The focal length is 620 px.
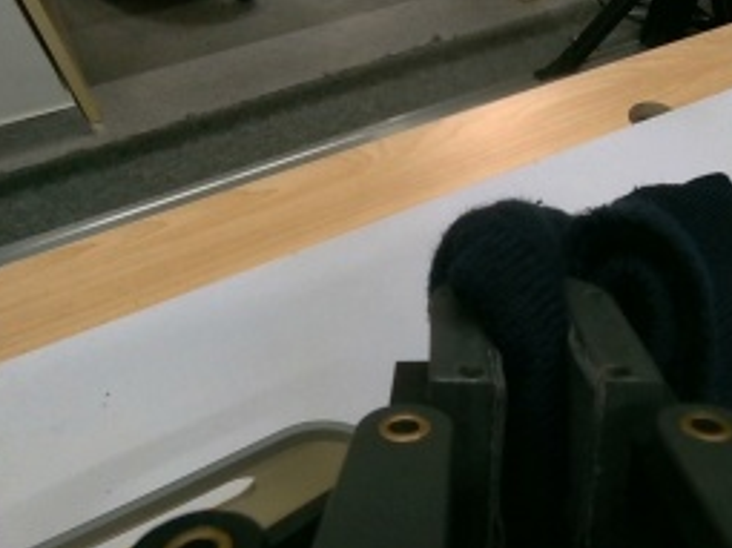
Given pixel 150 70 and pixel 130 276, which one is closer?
pixel 130 276

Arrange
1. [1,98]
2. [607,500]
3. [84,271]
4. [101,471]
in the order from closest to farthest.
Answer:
1. [607,500]
2. [101,471]
3. [84,271]
4. [1,98]

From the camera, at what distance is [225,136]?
1428 millimetres

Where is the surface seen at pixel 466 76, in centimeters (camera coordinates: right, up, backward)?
(25.3, 49.2, -153.8)

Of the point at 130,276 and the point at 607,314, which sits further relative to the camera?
the point at 130,276

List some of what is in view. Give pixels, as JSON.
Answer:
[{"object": "knit", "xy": [647, 256]}]

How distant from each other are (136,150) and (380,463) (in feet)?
4.782

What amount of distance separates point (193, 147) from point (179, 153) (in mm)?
32

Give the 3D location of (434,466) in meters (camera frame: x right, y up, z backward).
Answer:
(0.007, -0.020, -0.064)

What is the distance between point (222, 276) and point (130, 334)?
0.246ft

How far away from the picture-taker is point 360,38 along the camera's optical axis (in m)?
1.608

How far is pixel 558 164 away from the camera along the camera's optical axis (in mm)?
478

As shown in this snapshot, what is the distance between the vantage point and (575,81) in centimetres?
56.9

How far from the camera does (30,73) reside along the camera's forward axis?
51.12 inches

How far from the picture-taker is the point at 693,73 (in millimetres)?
573

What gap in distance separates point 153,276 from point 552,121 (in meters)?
0.350

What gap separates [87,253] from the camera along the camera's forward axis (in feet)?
1.548

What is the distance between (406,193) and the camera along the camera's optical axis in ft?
1.619
